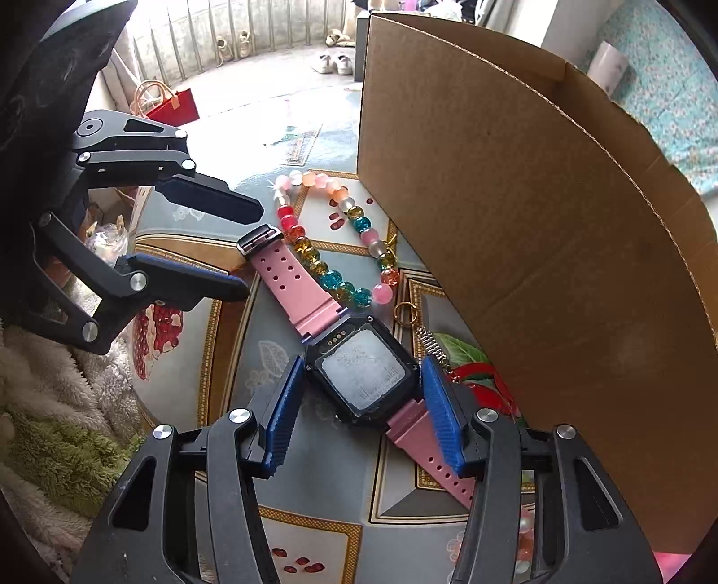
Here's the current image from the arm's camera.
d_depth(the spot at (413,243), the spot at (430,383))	6.5 cm
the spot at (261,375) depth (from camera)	13.6 cm
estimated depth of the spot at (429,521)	10.3 cm
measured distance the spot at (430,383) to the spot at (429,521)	7.7 cm
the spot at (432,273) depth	16.2 cm
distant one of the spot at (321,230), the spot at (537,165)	The spot at (321,230)
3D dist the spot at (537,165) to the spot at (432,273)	10.0 cm
